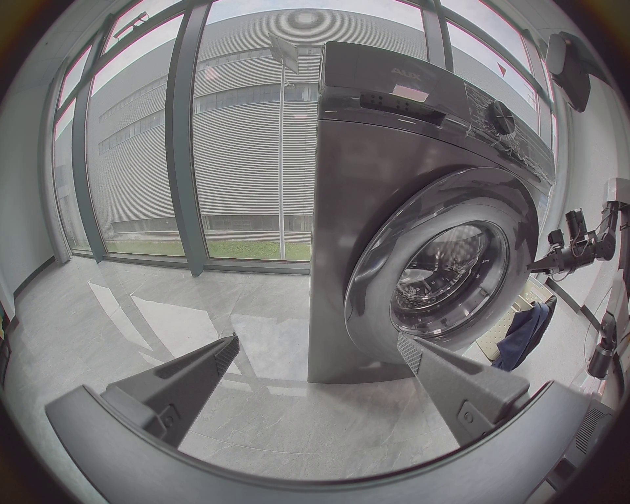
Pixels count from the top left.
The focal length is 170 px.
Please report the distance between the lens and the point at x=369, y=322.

roughly 29.7 cm

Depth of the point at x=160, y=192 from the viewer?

roughly 88.2 cm

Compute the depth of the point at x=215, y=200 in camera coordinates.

roughly 95.6 cm

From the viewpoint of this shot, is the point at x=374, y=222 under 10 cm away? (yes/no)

no

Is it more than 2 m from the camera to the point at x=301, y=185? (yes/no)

no

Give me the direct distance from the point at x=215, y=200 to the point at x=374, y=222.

roughly 104.4 cm

